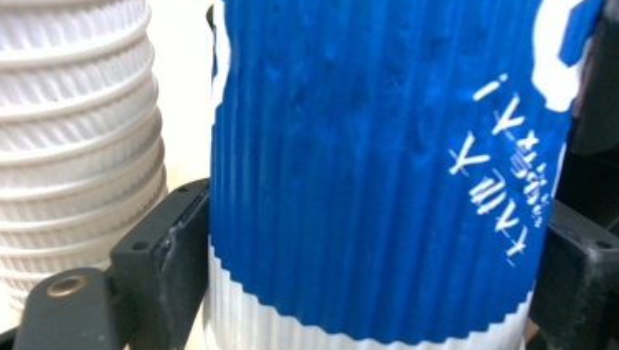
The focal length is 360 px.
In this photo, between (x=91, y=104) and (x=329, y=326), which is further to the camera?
(x=91, y=104)

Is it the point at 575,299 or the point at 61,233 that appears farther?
the point at 61,233

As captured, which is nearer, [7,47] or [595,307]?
[595,307]

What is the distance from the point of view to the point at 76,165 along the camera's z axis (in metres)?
0.116

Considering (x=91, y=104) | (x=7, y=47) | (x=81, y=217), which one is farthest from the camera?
(x=81, y=217)

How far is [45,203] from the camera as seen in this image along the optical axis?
0.118 metres

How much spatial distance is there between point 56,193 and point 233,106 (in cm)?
9.4

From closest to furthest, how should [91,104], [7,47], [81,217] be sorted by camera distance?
[7,47], [91,104], [81,217]

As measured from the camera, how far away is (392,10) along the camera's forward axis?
4.2cm

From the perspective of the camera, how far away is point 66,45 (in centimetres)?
9.4

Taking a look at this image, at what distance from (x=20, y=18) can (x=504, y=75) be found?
0.103 meters

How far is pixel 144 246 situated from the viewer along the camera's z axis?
6.5cm

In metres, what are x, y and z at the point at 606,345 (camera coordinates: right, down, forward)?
(0.053, 0.031, 0.063)

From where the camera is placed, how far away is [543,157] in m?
0.051

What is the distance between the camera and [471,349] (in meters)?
0.058

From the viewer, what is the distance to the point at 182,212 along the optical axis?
0.076m

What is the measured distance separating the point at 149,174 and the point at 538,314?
5.50 inches

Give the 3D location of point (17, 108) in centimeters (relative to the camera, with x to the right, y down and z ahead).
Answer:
(-7.7, -1.8, 9.6)

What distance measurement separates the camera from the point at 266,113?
5.1 cm

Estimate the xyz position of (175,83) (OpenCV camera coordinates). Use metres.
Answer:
(-0.121, -0.083, 0.325)

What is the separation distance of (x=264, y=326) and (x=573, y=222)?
0.061 meters

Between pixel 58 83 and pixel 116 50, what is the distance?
0.060 feet

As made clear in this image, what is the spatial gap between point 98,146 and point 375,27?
4.17 inches
